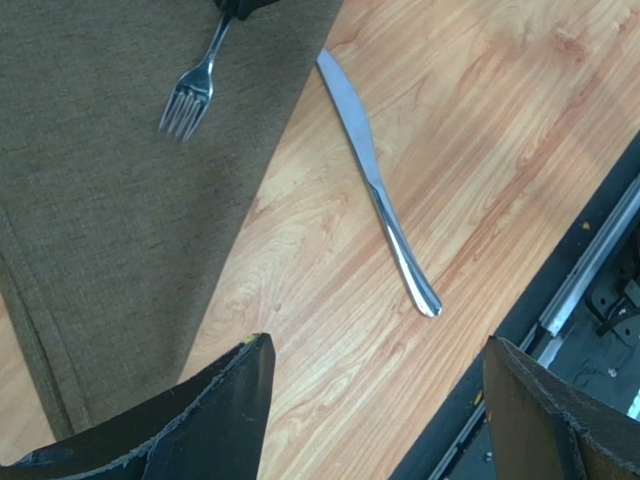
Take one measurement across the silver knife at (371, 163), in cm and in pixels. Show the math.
True size ≈ 22.0 cm
Edge pixels: (326, 50), (433, 316)
Size in pixels = sqrt((433 - 326)^2 + (316 - 50)^2) = 287 px
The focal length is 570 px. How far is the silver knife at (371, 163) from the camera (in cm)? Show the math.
Depth = focal length * true size / size in pixels = 570 * 22.0 / 287 = 43.7 cm
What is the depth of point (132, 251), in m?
0.355
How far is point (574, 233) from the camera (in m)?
0.531
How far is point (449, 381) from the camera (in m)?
0.449
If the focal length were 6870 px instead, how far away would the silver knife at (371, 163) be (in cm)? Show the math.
Depth = focal length * true size / size in pixels = 6870 * 22.0 / 287 = 526.6 cm
